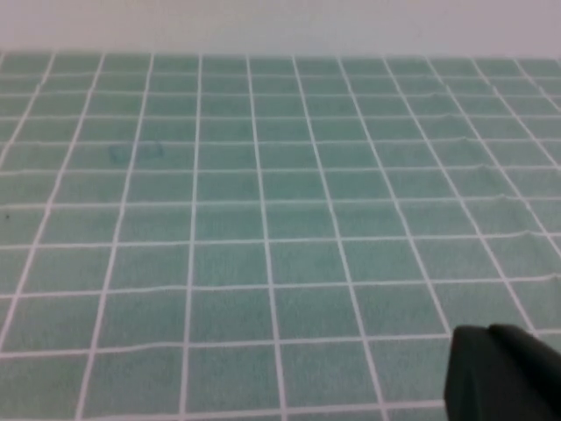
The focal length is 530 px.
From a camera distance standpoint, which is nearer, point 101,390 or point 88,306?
point 101,390

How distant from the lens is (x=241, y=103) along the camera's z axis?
1.639 feet

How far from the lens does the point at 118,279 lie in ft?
1.047

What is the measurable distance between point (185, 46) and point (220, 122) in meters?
0.147

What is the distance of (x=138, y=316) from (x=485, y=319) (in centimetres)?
19.9

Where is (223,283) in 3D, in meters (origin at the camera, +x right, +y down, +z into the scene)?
(-0.030, 0.040, 0.321)

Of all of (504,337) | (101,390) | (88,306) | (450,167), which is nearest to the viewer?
(504,337)

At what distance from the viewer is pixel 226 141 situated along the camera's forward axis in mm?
446

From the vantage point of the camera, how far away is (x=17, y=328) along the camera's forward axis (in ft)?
0.948

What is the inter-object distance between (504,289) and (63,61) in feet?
1.510

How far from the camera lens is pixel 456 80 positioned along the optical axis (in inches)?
21.94

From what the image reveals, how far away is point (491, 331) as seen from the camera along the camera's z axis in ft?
0.357

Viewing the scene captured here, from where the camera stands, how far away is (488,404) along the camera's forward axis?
0.264 ft

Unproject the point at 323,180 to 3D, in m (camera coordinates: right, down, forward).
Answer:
(0.039, -0.029, 0.411)

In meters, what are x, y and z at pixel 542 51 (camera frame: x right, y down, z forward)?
(0.305, -0.189, 0.606)

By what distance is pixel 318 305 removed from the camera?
1.023 ft

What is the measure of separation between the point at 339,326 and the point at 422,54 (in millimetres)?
406

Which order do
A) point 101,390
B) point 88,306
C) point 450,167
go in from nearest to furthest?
point 101,390 < point 88,306 < point 450,167

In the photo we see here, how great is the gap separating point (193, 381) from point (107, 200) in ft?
0.534

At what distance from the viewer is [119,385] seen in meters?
0.266

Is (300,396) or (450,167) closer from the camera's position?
(300,396)

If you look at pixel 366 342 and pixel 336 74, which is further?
pixel 336 74

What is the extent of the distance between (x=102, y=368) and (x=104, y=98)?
0.294m
